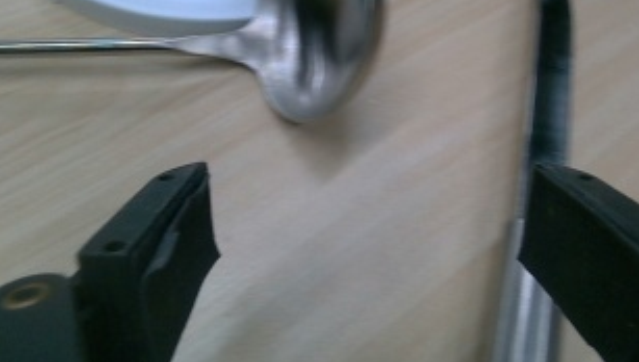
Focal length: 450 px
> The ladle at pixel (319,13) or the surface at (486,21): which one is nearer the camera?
Going with the ladle at pixel (319,13).
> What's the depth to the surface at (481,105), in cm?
It's about 19.0 centimetres away.
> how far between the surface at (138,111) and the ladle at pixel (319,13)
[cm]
My estimate is 8.0 centimetres.
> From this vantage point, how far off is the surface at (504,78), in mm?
About 197 millimetres from the camera.
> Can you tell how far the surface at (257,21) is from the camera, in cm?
17.9 centimetres from the camera.
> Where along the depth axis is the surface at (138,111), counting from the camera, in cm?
17.5 centimetres or so.
